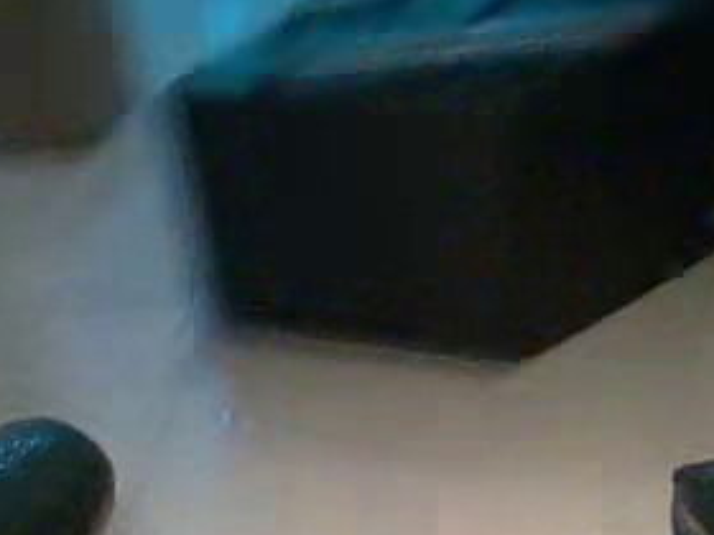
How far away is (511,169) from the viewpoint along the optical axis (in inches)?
37.54

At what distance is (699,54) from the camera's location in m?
1.09

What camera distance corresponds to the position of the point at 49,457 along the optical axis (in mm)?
91

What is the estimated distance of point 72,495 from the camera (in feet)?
0.30

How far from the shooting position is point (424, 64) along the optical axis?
38.23 inches

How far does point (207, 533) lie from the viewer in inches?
35.40

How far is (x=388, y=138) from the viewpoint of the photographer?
96.5cm
